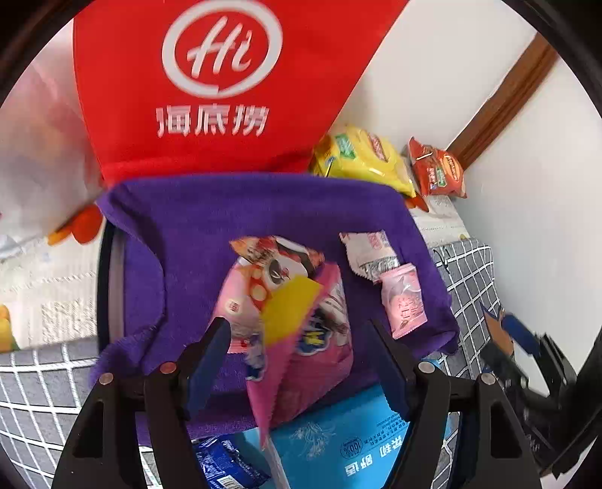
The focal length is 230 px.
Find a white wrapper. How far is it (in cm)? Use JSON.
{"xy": [371, 252], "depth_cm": 23.5}
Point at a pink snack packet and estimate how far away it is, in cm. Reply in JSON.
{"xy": [320, 339], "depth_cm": 11.5}
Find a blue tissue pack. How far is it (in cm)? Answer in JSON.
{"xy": [339, 440], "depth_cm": 11.0}
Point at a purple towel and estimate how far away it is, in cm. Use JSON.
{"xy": [211, 226], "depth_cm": 20.7}
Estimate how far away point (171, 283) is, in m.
0.172
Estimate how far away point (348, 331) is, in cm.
12.5
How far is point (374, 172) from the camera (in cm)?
28.6
